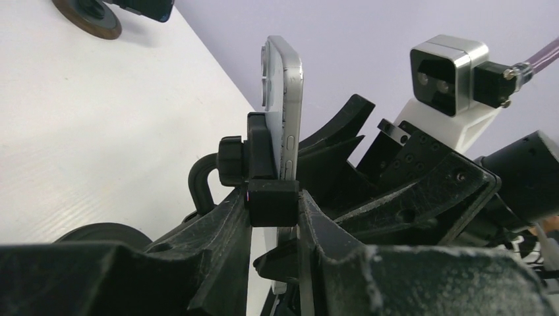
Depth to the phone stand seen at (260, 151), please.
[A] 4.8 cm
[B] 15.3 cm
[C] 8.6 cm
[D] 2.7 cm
[B]
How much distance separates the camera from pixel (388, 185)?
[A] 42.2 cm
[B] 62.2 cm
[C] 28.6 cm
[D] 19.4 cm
[D]
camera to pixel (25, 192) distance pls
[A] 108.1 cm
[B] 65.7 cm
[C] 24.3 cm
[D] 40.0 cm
[C]
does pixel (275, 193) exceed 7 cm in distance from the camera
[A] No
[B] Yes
[B]
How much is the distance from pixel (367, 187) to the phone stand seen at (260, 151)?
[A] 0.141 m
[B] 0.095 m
[B]
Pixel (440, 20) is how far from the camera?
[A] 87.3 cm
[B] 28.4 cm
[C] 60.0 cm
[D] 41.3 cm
[C]
